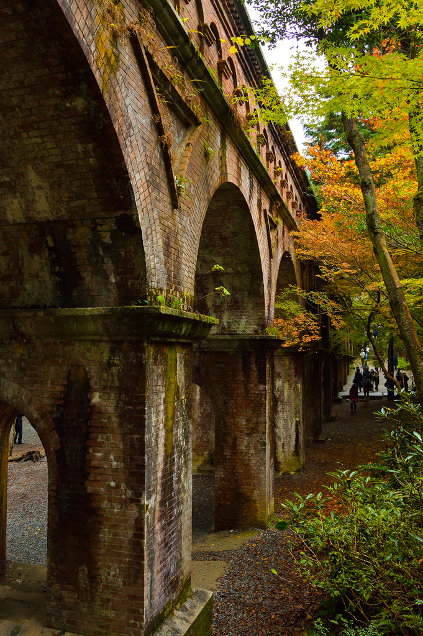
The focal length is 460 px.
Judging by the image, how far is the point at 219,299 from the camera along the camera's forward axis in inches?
424

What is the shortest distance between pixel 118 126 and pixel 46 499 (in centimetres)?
1019

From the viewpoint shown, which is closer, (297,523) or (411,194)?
(297,523)

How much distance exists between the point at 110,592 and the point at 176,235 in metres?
3.94

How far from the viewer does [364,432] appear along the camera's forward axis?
21.3 meters

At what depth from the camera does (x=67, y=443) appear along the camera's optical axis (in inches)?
193

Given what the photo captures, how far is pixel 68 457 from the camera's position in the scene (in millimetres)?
4887

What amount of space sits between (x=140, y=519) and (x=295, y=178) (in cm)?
1472

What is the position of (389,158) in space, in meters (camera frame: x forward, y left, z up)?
(11.74, -4.50, 4.03)

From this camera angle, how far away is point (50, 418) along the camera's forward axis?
499 cm

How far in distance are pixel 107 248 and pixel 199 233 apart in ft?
6.51

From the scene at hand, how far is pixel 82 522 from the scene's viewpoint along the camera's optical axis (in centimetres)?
479

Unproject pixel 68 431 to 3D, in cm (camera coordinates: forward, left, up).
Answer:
(491, 152, -120)

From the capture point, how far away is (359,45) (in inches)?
301

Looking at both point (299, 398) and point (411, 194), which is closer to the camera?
point (411, 194)

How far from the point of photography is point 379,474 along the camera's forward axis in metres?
7.68

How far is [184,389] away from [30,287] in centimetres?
218

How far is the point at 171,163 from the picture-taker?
5.35 meters

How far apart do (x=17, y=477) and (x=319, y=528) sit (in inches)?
424

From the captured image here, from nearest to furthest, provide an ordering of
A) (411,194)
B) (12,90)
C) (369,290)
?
1. (12,90)
2. (411,194)
3. (369,290)

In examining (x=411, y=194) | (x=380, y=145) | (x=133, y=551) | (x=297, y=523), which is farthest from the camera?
(x=411, y=194)

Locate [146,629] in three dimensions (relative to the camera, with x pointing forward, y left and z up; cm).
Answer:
(455, 63, -306)

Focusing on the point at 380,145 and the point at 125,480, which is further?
the point at 380,145
